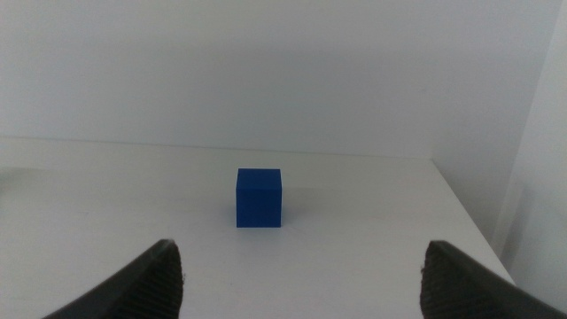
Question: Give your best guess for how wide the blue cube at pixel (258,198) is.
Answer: About 0.049 metres.

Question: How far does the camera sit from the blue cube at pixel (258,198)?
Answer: About 0.435 metres.

